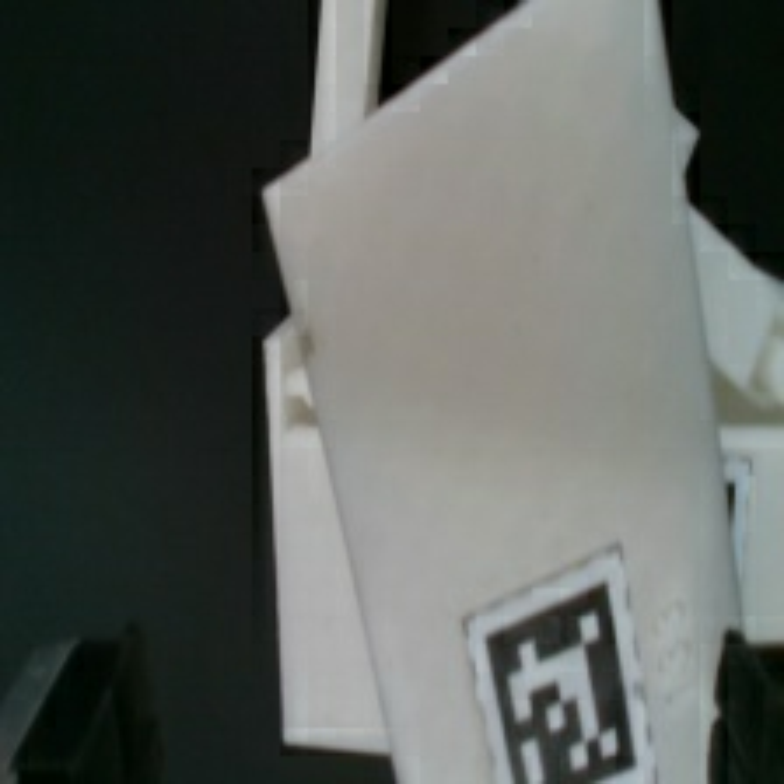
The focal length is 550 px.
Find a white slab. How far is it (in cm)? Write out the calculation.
Position in the image: (435, 414)
Endpoints: (326, 430), (704, 379)
Size in pixels = √((704 − 326)² + (430 − 379)²) = 381 px
Physical size ≈ 5.6 cm
Depth = focal length × physical size / size in pixels = 550 × 5.6 / 381 = 8.1 cm
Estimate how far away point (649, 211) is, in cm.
7.7
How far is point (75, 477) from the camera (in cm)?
29.1
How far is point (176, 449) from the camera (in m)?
0.28
